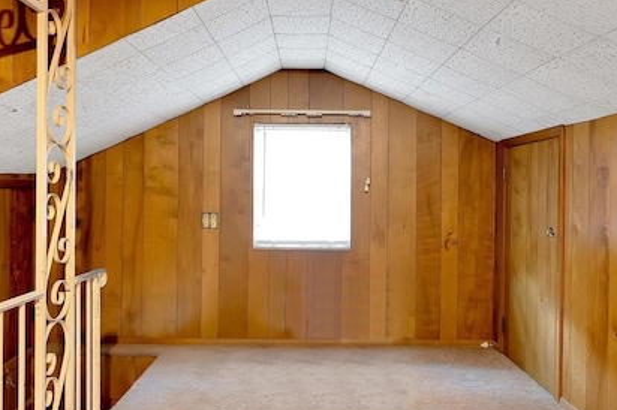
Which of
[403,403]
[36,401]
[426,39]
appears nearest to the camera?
[36,401]

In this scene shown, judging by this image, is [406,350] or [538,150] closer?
[538,150]

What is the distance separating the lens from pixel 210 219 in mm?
3913

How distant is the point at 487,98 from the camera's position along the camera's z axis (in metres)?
2.94

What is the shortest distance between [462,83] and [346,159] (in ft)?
4.08

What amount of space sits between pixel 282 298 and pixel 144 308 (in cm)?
101

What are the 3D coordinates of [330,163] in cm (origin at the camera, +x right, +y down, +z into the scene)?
(16, -30, 394)

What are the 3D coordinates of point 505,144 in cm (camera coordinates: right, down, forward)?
(137, -42, 372)

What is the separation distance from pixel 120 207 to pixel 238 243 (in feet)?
2.94

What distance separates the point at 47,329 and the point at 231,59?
5.75 ft

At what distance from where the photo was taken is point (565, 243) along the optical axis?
9.41 feet

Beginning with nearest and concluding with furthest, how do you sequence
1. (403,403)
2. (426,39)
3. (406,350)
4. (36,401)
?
(36,401) < (426,39) < (403,403) < (406,350)

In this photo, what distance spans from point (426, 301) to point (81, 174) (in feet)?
8.79

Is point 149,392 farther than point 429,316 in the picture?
No

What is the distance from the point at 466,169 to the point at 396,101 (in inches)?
28.5

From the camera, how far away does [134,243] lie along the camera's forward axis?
3.91 metres

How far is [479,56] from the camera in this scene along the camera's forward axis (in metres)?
2.38

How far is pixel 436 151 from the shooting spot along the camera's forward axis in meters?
3.92

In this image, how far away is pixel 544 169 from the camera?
314cm

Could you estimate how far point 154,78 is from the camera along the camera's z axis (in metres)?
2.78

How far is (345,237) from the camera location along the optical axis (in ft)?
13.0

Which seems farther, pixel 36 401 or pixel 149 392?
pixel 149 392

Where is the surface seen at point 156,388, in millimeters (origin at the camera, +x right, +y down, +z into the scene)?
(-860, 1036, 3048)
